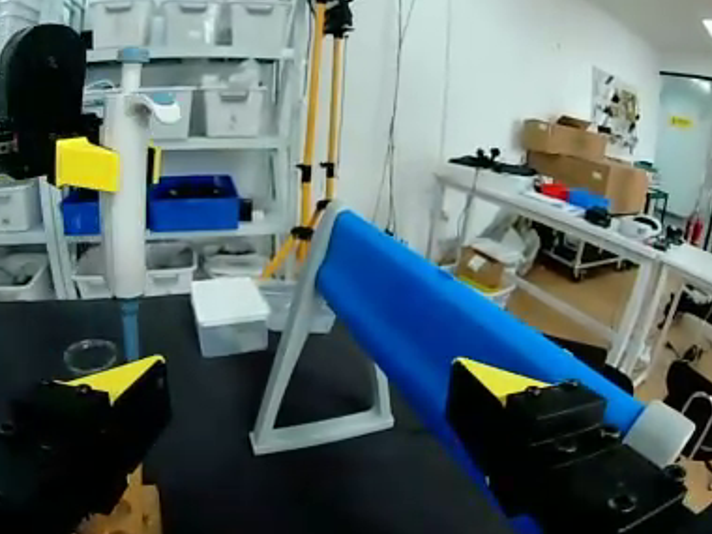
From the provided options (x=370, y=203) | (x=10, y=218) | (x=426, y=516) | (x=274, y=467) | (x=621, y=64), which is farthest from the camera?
(x=621, y=64)

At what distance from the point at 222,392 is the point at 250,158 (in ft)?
6.47

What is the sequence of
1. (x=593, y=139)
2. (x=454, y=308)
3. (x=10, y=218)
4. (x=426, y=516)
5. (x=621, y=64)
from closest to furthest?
(x=454, y=308), (x=426, y=516), (x=10, y=218), (x=593, y=139), (x=621, y=64)

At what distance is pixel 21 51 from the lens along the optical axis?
159 millimetres

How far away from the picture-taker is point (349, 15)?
162.6 centimetres

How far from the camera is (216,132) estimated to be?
1.58 m

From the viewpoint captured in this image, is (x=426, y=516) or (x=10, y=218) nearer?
(x=426, y=516)

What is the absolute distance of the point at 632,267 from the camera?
10.565ft

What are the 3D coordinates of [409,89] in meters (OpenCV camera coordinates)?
(0.387, -1.199, 2.492)

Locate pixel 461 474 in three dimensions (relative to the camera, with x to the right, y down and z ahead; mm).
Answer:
(120, 229, 381)

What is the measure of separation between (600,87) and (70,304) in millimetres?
4582

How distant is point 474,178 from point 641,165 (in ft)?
11.63

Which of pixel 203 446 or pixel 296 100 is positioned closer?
pixel 203 446

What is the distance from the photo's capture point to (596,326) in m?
1.82

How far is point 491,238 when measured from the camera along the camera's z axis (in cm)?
318.2

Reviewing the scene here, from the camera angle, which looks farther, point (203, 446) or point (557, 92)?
point (557, 92)

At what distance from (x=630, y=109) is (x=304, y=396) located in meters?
5.03

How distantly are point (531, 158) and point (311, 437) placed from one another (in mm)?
3299

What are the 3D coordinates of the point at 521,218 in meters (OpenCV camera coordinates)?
(1.376, -0.370, 3.051)

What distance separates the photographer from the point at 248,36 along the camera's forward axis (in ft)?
4.92

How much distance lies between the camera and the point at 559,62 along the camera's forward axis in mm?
2988

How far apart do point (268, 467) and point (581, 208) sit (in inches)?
72.30

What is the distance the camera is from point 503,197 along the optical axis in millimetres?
1977
